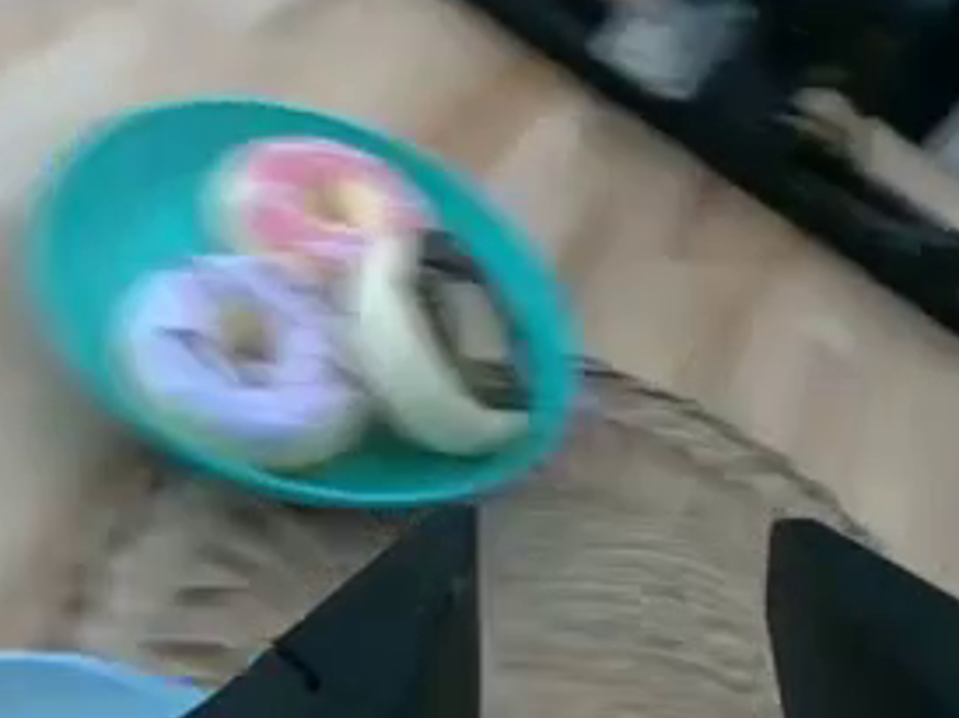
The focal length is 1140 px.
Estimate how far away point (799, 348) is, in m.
0.556
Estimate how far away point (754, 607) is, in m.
0.437
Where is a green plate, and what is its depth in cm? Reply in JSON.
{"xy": [110, 232], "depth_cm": 39.1}
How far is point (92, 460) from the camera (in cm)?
34.8
